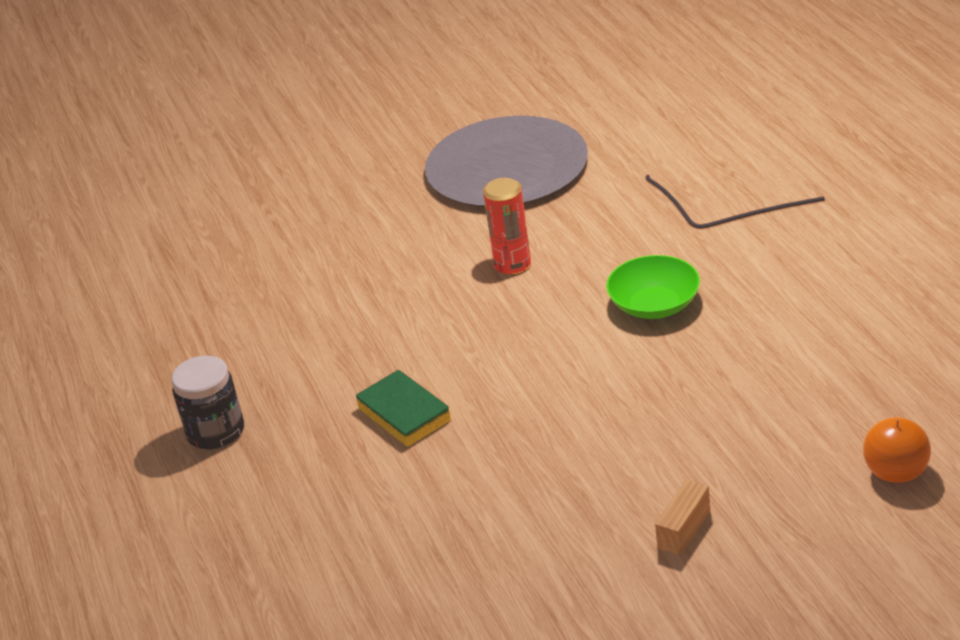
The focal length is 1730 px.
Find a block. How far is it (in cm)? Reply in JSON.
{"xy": [682, 517], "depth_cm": 196.4}
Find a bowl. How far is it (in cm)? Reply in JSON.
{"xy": [653, 286], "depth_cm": 236.9}
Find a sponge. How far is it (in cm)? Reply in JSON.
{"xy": [403, 407], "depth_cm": 220.2}
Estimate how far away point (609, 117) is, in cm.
273.6
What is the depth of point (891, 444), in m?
1.978
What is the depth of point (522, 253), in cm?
241.8
